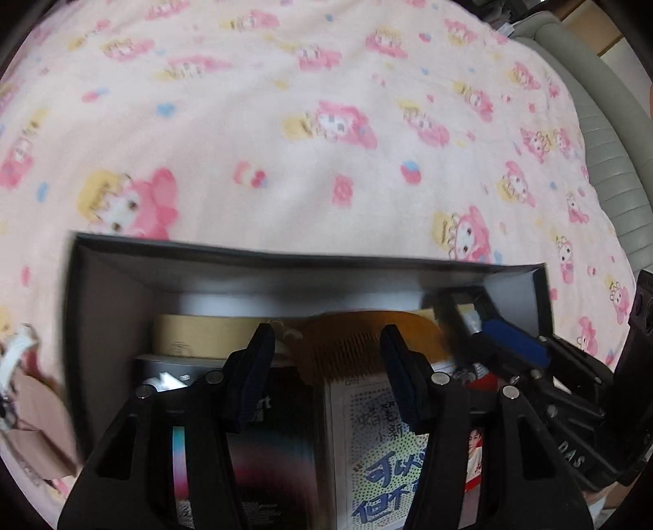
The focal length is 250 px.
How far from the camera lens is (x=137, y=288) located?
0.361 ft

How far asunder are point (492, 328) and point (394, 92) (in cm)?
33.3

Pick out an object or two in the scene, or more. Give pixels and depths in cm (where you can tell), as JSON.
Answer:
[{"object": "box", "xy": [309, 261], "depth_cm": 8.8}, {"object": "white strap", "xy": [15, 351]}, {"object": "comb", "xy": [367, 338], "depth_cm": 13.5}]

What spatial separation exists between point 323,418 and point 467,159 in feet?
1.197

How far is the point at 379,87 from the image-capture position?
0.932ft

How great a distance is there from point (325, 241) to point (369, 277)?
78mm

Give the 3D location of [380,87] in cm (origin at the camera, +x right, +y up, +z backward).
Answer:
(8.0, 25.4, -28.5)

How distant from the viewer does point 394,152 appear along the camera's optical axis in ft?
0.826

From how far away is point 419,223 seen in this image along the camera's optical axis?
237 mm

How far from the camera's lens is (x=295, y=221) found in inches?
7.47

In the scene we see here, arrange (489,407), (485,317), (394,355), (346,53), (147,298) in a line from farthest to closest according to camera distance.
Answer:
(346,53) > (485,317) > (147,298) > (394,355) > (489,407)

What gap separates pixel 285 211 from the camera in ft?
0.617

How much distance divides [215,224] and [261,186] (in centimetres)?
4.6

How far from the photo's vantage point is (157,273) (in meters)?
0.096

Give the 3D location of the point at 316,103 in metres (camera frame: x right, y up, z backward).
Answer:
(-0.009, 0.179, -0.234)

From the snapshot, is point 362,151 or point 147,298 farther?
point 362,151

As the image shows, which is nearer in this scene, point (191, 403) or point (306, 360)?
point (191, 403)

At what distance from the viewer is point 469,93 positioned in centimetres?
33.6
